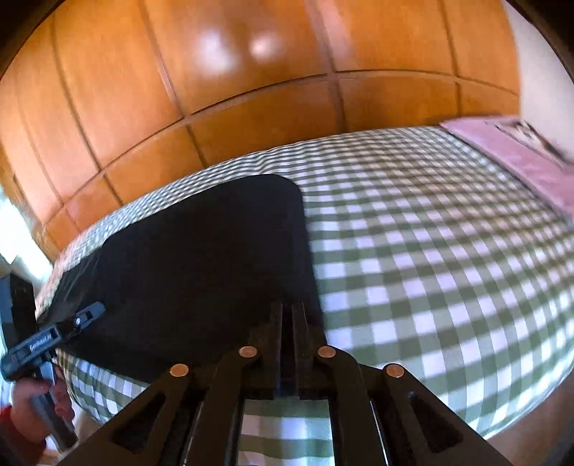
bed visible: 1.
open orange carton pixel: No open orange carton visible.
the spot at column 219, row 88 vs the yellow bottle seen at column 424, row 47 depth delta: No yellow bottle in view.
